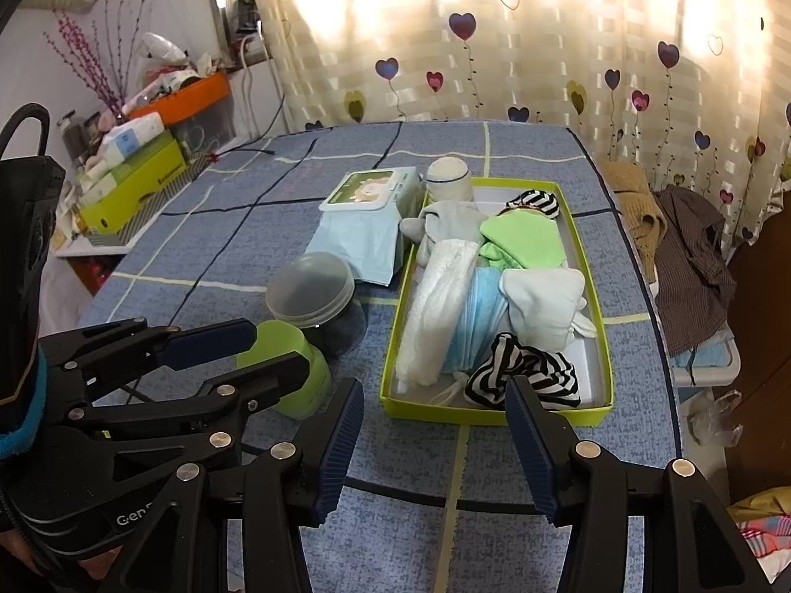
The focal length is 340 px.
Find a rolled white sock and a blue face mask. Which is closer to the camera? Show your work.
Rolled white sock: pixel (448, 180), depth ≈ 30.7 cm
Blue face mask: pixel (483, 309), depth ≈ 23.4 cm
Comparison: 23.4 < 30.7
Closer: blue face mask
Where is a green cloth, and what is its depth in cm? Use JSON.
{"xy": [521, 243], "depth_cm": 27.5}
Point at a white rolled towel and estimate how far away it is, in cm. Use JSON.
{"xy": [439, 298], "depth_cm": 22.0}
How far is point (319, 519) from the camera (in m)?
0.064
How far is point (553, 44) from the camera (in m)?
0.508
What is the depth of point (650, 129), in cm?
60.1
